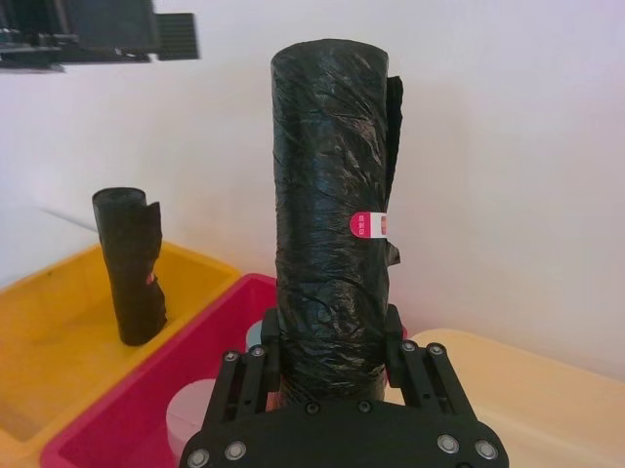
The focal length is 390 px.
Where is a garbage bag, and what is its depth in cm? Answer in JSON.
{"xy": [337, 104], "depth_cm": 13.1}
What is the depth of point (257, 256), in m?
0.488
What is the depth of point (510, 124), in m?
0.308
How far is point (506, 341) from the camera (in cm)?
37.8
